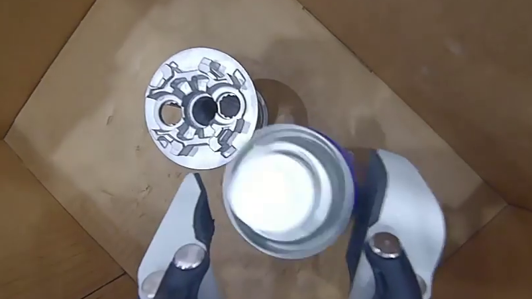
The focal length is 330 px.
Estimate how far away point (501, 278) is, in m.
0.145
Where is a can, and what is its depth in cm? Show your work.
Pixel: (289, 188)
Opposite edges: (241, 150), (340, 234)
Span in pixels = √((340 - 241)² + (234 - 150)²) = 130 px
Real span ≈ 4.2 cm
Distance from the camera = focal length · real span / span in pixels = 330 · 4.2 / 130 = 10.7 cm
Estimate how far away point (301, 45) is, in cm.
20.2
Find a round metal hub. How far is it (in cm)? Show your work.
Pixel: (207, 108)
Opposite edges: (160, 148), (242, 66)
Span in pixels = √((242 - 160)² + (148 - 66)²) = 116 px
Real span ≈ 5.8 cm
Distance from the camera = focal length · real span / span in pixels = 330 · 5.8 / 116 = 16.5 cm
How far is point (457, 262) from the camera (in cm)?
18.4
